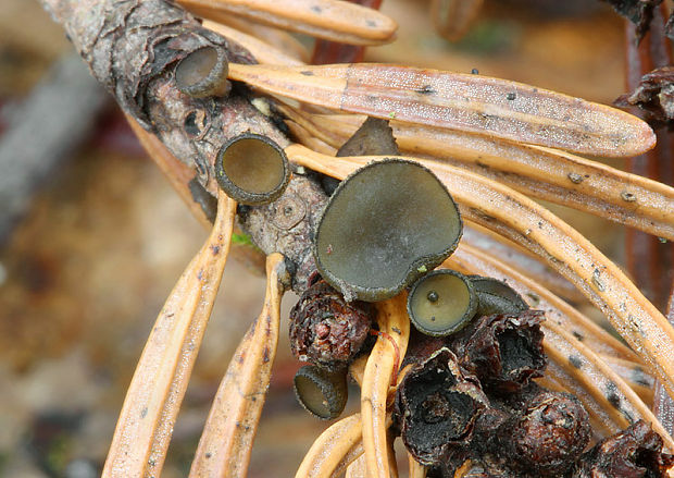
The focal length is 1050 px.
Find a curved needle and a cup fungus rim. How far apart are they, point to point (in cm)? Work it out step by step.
Curved needle: at (458, 106), depth ≈ 3.3 cm
Cup fungus rim: at (413, 266), depth ≈ 3.1 cm
Gap in the image plane ≈ 0.5 cm
Depth gap = 3.3 − 3.1 = 0.2 cm
Distance = √(gap in the image plane² + depth gap²) = √(0.5² + 0.2²) = 0.5 cm
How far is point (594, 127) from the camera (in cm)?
3.2
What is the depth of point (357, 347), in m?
0.031
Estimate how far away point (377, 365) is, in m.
0.031
